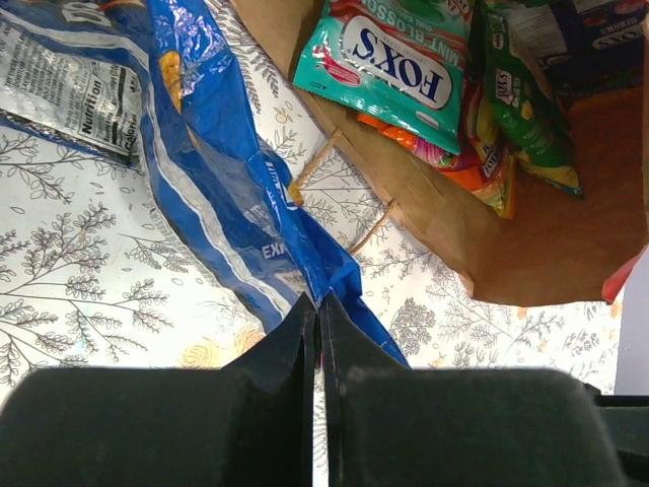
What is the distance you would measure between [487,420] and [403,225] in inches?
12.16

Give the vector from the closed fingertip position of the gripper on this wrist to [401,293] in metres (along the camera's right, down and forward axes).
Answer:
(0.068, 0.020, 0.192)

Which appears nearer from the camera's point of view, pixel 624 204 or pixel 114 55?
pixel 114 55

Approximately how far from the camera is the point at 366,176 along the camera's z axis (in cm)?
30.3

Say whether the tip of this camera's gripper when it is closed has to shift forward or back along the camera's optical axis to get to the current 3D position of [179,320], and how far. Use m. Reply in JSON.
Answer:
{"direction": "forward", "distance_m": 0.092}

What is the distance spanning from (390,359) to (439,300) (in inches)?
11.88

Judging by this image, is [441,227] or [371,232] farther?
[441,227]

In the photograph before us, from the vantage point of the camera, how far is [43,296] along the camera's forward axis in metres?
0.203

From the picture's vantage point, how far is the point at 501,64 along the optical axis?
31.6 cm

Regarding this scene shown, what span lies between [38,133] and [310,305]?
0.575 ft

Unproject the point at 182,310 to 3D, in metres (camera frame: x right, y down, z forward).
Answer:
(-0.089, 0.038, 0.242)

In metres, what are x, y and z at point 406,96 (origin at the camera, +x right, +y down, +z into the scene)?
(0.057, -0.110, 0.284)

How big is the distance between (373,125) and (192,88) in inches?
6.61

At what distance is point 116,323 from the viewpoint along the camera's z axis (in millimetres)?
222

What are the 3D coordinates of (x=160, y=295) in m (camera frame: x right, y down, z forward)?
(-0.099, 0.028, 0.234)

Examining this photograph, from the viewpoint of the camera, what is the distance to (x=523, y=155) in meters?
0.336

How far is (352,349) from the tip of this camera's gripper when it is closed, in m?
0.061

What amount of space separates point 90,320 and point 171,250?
0.057m

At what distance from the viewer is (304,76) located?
10.23 inches

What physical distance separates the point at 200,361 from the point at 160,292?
0.169 ft

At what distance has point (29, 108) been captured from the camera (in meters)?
0.195

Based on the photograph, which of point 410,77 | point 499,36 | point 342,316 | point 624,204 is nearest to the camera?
point 342,316

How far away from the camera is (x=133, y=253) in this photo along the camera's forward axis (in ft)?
0.737

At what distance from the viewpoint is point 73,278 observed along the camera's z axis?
0.210 m

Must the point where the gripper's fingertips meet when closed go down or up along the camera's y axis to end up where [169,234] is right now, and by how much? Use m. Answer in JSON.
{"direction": "up", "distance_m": 0.027}

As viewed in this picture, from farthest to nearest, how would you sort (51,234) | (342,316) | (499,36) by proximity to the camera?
(499,36) > (51,234) > (342,316)

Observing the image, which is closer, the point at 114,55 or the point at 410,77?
the point at 114,55
